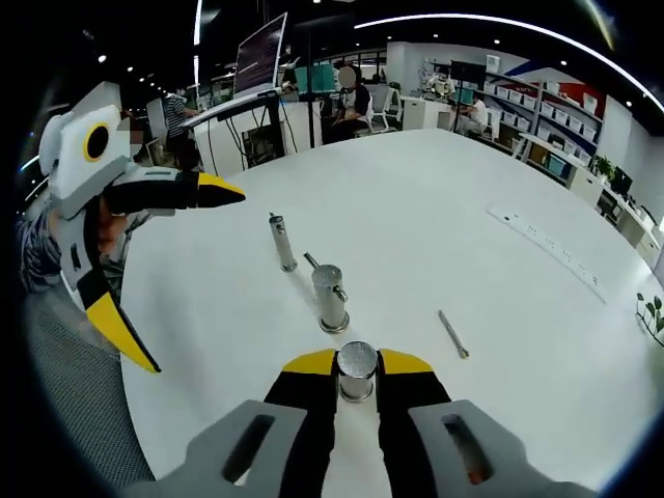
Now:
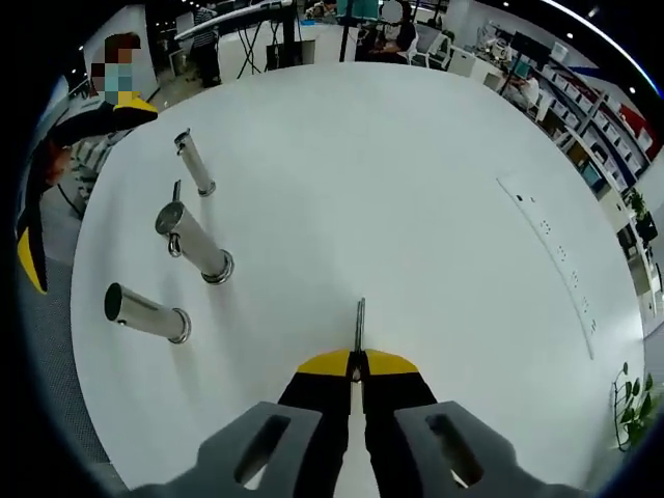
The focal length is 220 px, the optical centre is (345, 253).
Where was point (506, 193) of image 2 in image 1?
[495, 218]
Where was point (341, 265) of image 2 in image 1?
[417, 301]
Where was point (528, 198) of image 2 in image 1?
[513, 216]
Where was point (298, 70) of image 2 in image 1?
[292, 158]
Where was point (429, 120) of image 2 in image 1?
[420, 182]
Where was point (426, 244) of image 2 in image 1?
[460, 272]
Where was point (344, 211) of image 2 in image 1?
[401, 266]
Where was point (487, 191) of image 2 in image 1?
[481, 223]
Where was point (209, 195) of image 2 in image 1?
[283, 276]
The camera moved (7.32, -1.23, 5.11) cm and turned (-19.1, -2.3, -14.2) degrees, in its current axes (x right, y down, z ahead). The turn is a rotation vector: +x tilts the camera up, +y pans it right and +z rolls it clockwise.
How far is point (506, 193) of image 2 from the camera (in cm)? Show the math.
In image 1: (495, 218)
Lens distortion: too large to triangulate
Depth by eye ≈ 21.2 cm
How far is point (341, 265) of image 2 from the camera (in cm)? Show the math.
In image 1: (417, 301)
Lens distortion: small
With the camera's turn undone = (417, 301) rotated by (19.1, 2.3, 14.2) degrees = (420, 245)
Parallax in x = 420 - 341 = 79 px
Pixels from centre = 420 - 345 = 75 px
Depth = (focal length × move right - pixels from centre × move ahead) / parallax = (220 × 7.32 - 75 × 5.11) / 79 = (1610.4 - 383.25) / 79 = 1227.15 / 79 = 15.5 cm
